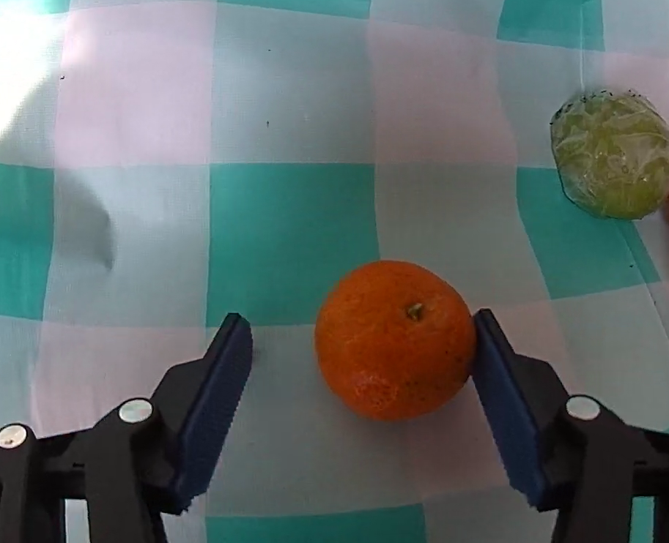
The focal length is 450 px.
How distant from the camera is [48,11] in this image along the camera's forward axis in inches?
4.62

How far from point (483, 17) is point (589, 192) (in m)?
0.081

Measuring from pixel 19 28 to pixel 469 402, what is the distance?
0.644 feet

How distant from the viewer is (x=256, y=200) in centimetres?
14.7

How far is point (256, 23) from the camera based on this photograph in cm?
13.5

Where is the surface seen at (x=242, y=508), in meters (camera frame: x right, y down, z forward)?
(-0.025, 0.063, 0.106)

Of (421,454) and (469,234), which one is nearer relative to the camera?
(421,454)

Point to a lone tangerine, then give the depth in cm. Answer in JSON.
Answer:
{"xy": [396, 339], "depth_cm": 10.1}

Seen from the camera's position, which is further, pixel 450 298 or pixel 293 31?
pixel 293 31

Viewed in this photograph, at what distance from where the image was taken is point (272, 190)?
148mm

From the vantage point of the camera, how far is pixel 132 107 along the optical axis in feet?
0.440

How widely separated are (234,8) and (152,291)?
0.098m

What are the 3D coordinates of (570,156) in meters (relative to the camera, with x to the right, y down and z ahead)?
(0.092, -0.043, 0.155)

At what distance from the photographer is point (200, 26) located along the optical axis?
13.2 centimetres

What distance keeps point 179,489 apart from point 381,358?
5.3cm

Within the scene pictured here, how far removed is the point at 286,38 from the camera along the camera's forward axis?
0.139m

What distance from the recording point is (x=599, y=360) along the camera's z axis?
0.130 m

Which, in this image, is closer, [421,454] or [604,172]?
[421,454]
